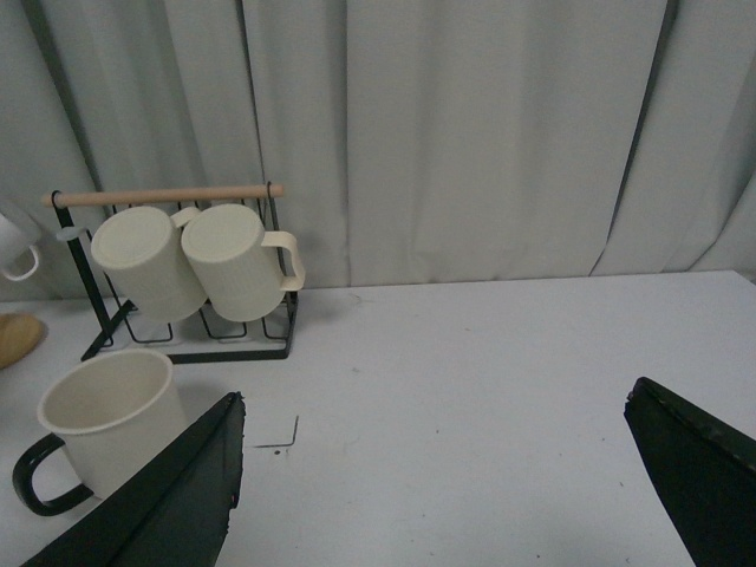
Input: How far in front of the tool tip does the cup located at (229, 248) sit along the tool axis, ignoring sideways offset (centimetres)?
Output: 30.8
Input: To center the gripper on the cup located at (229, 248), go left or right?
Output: left
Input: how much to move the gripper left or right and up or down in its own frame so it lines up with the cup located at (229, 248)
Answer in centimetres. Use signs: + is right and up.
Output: (-14.3, -11.0)
